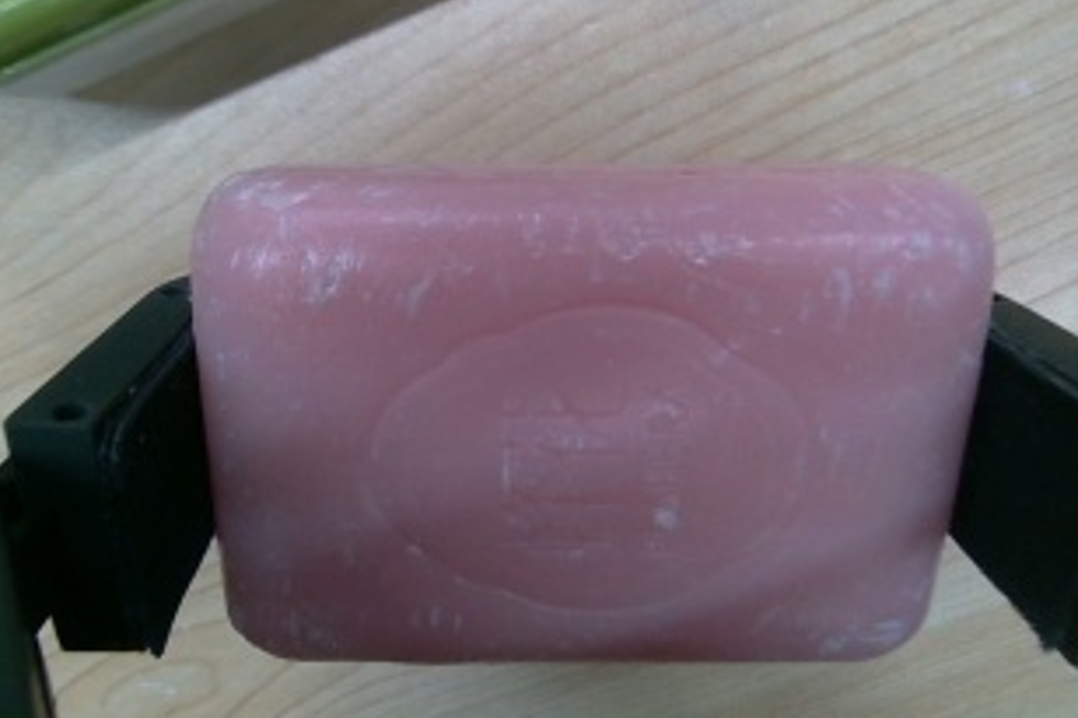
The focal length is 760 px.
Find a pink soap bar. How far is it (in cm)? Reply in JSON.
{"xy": [593, 387], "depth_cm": 7.1}
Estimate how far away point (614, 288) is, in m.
0.069
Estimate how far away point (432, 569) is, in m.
0.078
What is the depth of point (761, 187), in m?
0.069
